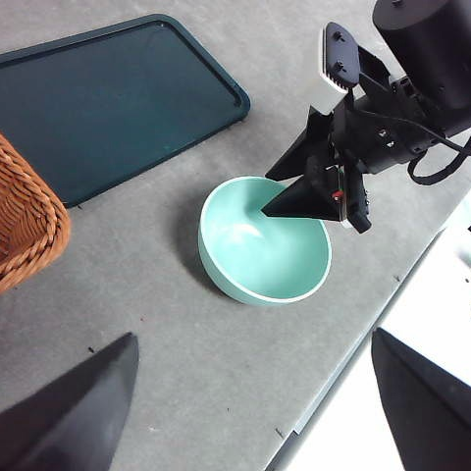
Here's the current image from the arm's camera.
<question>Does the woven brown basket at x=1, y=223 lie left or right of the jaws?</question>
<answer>Left.</answer>
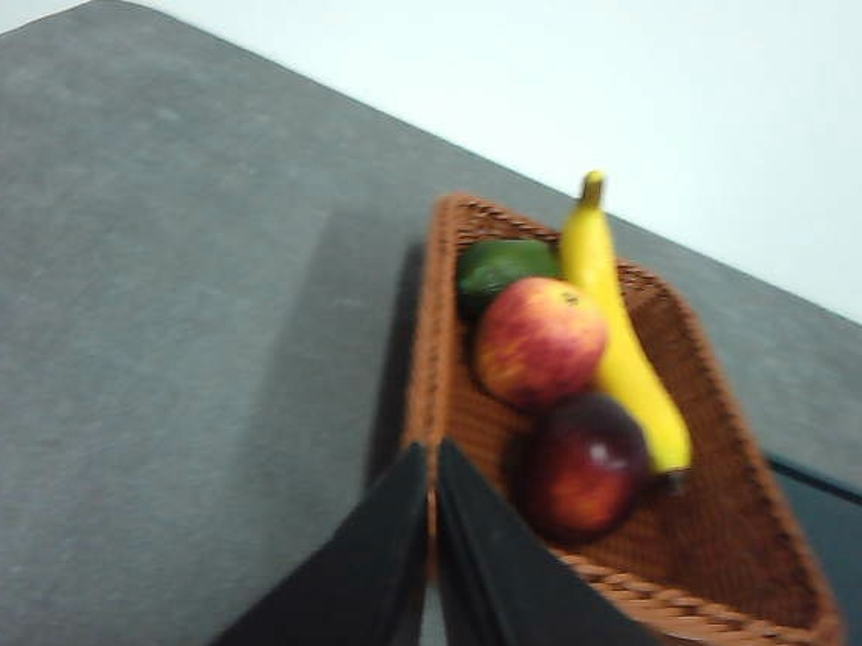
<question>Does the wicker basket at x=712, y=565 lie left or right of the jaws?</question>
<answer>Right.</answer>
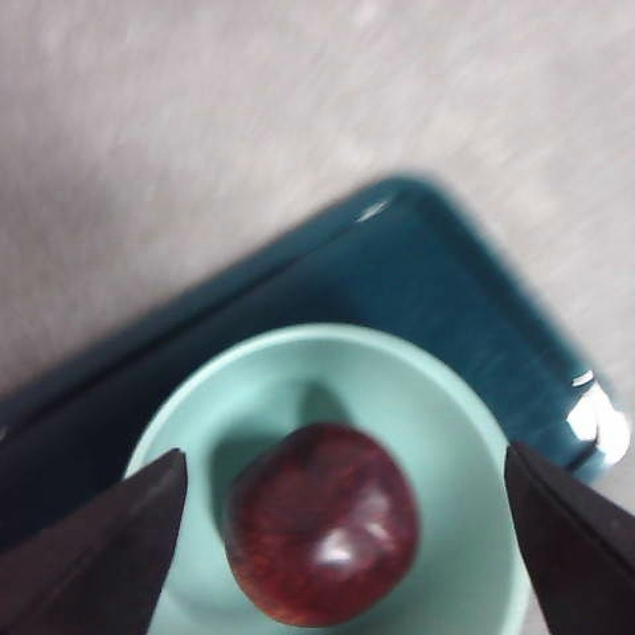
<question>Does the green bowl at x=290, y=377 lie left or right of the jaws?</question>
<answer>Left.</answer>
